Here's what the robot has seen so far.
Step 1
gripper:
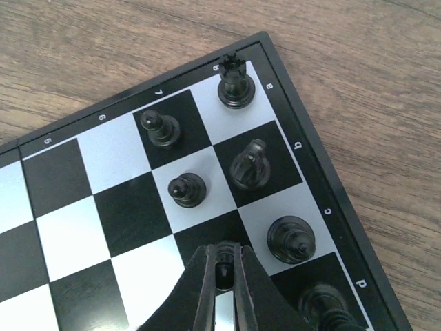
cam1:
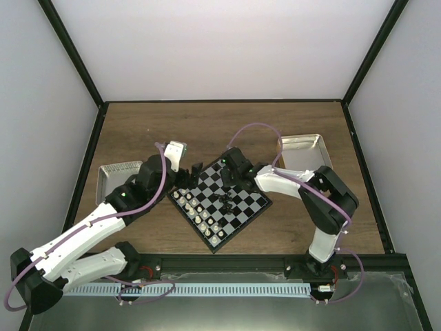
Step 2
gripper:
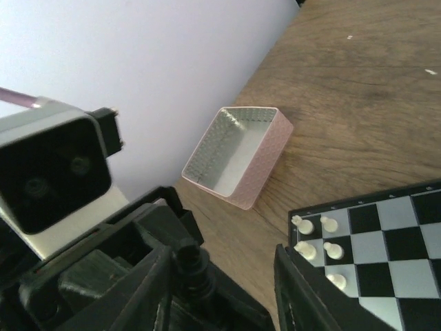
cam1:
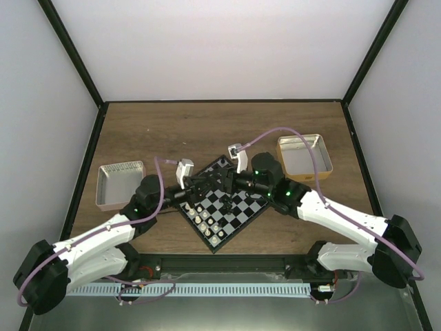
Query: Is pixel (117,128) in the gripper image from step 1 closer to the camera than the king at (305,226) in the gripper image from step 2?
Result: yes
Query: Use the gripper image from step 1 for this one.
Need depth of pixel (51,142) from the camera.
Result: 138 millimeters
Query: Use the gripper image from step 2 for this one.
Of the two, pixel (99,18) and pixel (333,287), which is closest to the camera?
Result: pixel (333,287)
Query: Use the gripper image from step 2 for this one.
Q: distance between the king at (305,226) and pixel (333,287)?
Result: 279 millimeters
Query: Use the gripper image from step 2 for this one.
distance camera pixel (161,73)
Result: 618 millimeters
